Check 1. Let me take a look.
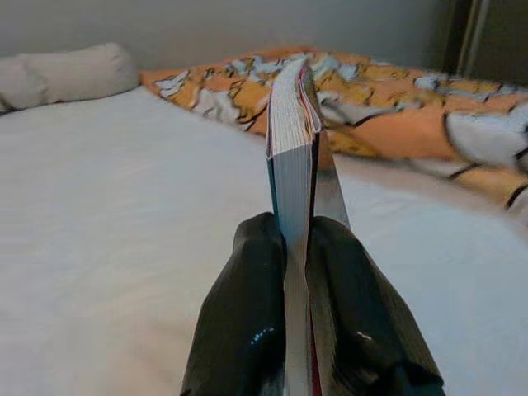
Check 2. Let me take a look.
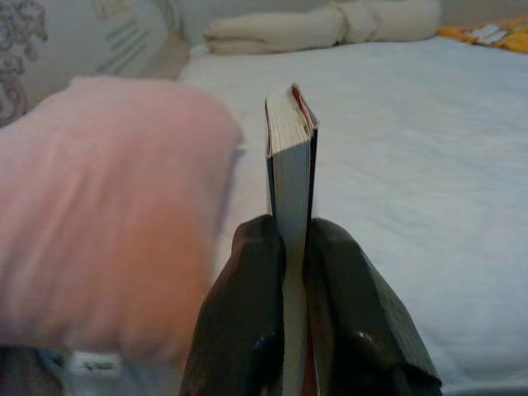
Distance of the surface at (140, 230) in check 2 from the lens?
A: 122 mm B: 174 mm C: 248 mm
C
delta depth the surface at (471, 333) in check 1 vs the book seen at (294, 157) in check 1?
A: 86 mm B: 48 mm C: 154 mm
C
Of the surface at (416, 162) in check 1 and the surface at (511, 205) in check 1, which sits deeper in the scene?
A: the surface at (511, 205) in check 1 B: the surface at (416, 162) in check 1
B
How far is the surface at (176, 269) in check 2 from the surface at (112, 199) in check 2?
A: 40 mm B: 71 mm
B
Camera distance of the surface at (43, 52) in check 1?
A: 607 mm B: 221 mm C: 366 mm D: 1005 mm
D
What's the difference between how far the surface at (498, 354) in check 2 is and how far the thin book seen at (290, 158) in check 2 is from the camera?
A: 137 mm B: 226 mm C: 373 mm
B
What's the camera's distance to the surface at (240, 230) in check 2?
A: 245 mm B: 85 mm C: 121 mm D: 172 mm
B
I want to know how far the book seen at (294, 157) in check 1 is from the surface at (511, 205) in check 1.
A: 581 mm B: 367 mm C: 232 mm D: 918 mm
B
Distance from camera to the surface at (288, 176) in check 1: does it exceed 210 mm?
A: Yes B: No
B
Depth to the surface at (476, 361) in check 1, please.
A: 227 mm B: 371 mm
A
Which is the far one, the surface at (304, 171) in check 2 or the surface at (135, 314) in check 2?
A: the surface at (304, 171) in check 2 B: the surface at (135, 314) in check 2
B
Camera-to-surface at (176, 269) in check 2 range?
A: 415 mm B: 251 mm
B
